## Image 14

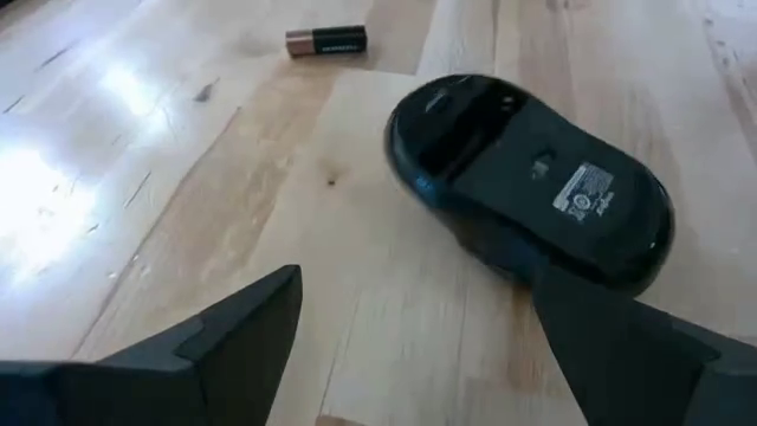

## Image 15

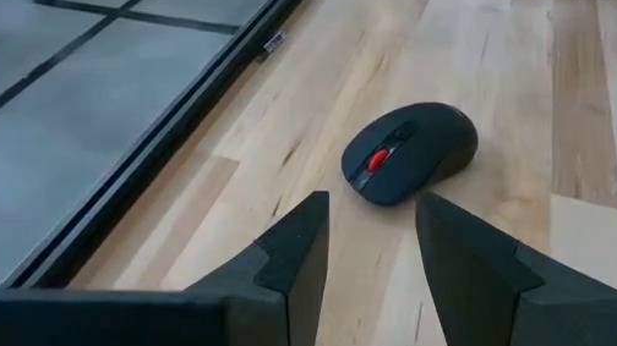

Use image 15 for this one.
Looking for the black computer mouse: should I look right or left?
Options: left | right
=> right
